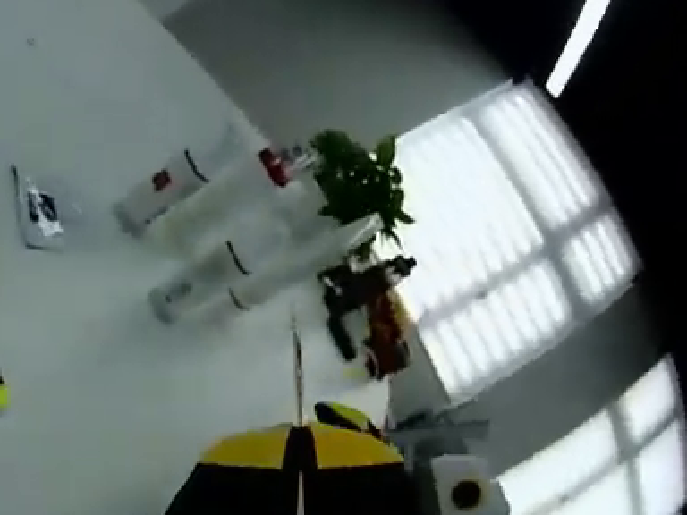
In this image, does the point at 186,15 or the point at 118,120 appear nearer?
the point at 118,120

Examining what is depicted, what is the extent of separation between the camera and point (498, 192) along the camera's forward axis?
7.506 ft

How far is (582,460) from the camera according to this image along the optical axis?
1.95 meters

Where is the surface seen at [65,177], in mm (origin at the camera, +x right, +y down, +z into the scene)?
(-208, -61, 226)

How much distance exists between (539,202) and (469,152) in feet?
1.87

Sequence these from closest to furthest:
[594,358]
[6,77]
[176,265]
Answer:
[6,77], [176,265], [594,358]

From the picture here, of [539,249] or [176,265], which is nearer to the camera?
[176,265]

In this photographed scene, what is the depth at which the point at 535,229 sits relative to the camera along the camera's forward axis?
87.72 inches

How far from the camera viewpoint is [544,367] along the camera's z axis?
2.10 metres

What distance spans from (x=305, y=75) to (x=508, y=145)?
1518 mm

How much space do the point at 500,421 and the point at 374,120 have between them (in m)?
2.11

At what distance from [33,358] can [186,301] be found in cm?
14.9

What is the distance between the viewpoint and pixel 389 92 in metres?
2.45

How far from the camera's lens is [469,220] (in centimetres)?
229.0

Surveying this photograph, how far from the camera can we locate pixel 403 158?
238.8 cm

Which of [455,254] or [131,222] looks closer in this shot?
[131,222]

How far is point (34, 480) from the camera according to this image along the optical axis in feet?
0.34

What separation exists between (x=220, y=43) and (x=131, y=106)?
111.29 inches

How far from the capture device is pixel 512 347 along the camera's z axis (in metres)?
2.16

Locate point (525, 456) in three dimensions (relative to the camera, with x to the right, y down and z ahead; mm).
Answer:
(1222, 1278, 2023)

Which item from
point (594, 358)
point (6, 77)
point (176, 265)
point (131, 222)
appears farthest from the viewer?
point (594, 358)

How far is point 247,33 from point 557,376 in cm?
339.0

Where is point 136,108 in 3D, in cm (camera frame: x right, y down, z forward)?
(-26.4, -19.6, 41.2)
